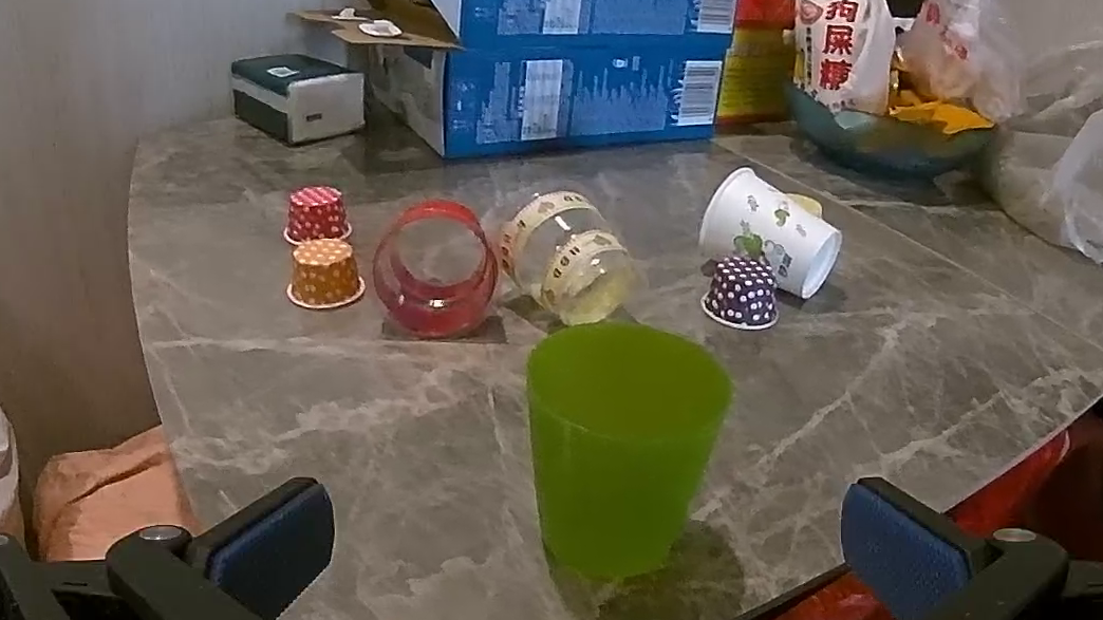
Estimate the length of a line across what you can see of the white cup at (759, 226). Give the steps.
Real size: about 9.1 cm
Edge pixels: (710, 202), (834, 264)
Size in the image = sqrt((834 - 710)^2 + (264 - 202)^2) = 139 px
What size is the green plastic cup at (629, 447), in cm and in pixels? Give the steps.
Real size: about 9.7 cm
Edge pixels: (629, 323), (629, 575)
Size in the image = 575 - 323 = 252 px
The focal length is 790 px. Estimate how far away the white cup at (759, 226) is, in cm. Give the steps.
Distance from the camera = focal length * real size / size in the image = 790 * 9.1 / 139 = 51.7 cm
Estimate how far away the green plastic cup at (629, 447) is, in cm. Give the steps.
Distance from the camera = focal length * real size / size in the image = 790 * 9.7 / 252 = 30.4 cm
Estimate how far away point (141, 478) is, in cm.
72.5
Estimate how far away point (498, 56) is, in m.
0.655
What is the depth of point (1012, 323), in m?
0.510
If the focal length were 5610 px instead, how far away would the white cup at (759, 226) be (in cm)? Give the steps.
Distance from the camera = focal length * real size / size in the image = 5610 * 9.1 / 139 = 367.3 cm
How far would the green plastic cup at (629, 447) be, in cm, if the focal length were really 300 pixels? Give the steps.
Distance from the camera = focal length * real size / size in the image = 300 * 9.7 / 252 = 11.5 cm
